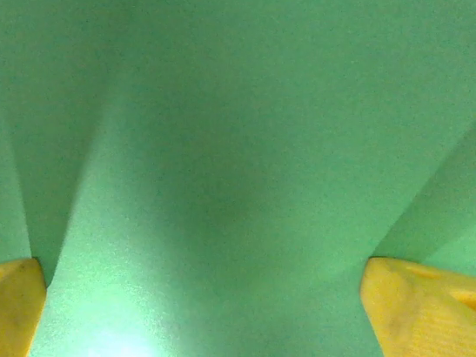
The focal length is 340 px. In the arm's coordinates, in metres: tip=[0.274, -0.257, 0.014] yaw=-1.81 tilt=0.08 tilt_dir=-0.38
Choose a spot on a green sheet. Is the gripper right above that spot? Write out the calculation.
Green sheet: at (206, 122)
Where the gripper would land: (203, 274)
Error right in the image ≈ 0.001 m
Error up in the image ≈ 0.045 m
Image right, in the arm's axes = (cos(yaw), sin(yaw)) = (cos(-1.81), sin(-1.81)) = (-0.237, -0.972)
Image up, in the arm's axes = (-sin(yaw), cos(yaw)) = (0.972, -0.237)
Move = error right × image right + error up × image up = 0.001 × (-0.237, -0.972) + 0.045 × (0.972, -0.237) = (0.044, -0.012) m
New position = tip + move = (0.274, -0.257) + (0.044, -0.012) = (0.318, -0.269) m
Length of the move = √(0.044² + (-0.012)²) = 0.046 m
Lined up (within 0.02 m)? 0.046 ≥ 0.02, so no
